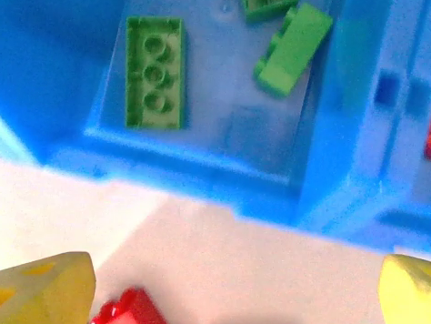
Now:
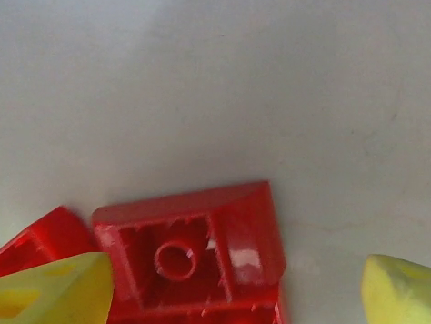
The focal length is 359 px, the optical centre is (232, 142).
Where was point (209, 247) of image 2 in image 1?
out of view
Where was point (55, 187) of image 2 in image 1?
[175, 321]
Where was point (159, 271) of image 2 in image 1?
out of view
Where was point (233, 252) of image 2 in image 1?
out of view
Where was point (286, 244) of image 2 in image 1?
out of view
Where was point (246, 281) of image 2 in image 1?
out of view
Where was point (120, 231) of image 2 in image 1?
out of view
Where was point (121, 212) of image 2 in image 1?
out of view
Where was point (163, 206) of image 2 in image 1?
out of view
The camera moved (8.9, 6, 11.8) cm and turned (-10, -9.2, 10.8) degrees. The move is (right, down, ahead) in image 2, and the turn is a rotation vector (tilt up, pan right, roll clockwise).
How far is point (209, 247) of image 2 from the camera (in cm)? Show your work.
In image 1: out of view, so can't triangulate
Depth by eye ≈ 11.7 cm
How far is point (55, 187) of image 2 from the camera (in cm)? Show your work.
In image 1: (175, 321)
Lens distortion: small
Corrected for the turn = (175, 321) rotated by (10, 9.2, -10.8) degrees = (261, 249)
Parallax in x = 261 - 55 = 206 px
Pixels from centre = 261 - 232 = 29 px
Depth = (focal length * move right - pixels from centre * move ahead) / parallax = (359 * 8.9 - 29 * 11.8) / 206 = (3195.1 - 342.2) / 206 = 2852.9 / 206 = 13.8 cm
